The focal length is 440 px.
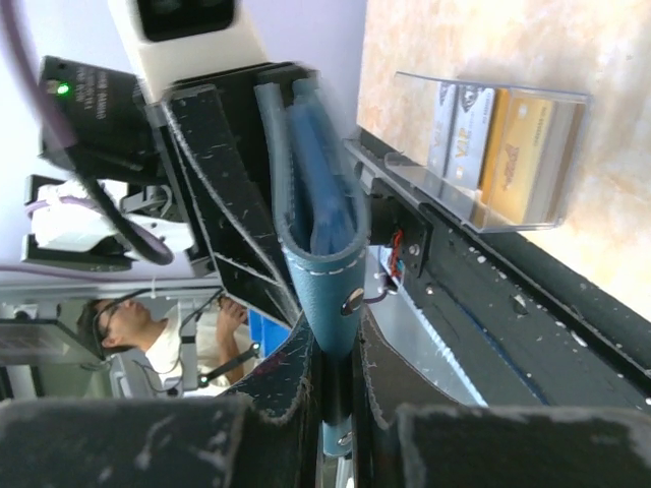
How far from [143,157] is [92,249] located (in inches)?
11.06

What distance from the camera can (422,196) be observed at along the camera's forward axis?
1.731 feet

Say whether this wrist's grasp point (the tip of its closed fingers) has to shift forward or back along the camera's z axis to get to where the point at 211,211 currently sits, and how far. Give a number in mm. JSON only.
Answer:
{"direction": "forward", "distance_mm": 60}

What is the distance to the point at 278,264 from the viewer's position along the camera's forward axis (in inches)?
7.04

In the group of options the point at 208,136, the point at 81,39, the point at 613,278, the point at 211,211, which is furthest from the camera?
the point at 81,39

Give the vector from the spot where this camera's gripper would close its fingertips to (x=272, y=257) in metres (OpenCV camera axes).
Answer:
(-0.027, -0.016, 0.032)

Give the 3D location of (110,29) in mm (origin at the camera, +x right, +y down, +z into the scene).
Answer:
(-330, -329, 693)

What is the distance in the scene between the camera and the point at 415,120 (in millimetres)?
533

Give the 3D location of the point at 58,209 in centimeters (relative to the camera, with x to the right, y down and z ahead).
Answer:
(-25.2, -3.2, 42.9)

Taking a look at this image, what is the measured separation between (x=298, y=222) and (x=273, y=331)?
96.6cm

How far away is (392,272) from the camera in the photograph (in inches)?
23.77

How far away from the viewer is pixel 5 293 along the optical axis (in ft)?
2.68

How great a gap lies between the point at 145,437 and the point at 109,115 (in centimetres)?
25.4

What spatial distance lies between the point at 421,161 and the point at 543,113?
24.5 cm

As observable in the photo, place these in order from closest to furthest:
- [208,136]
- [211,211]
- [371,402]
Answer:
[371,402], [208,136], [211,211]

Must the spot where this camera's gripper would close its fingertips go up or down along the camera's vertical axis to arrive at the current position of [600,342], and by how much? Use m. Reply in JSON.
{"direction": "down", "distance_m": 0.045}

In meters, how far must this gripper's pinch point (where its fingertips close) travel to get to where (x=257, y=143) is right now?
0.10

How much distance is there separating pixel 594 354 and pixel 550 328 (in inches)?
1.60

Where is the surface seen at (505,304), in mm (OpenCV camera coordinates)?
(153, 51, 364)

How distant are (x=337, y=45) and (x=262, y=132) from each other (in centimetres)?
63.2

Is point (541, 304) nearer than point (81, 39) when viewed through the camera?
Yes

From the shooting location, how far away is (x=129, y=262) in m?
0.55

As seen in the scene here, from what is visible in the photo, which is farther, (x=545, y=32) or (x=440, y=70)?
(x=440, y=70)

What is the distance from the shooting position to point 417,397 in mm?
72

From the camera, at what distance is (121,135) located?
25.2cm

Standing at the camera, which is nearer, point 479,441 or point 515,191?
point 479,441

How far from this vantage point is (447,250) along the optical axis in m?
0.46
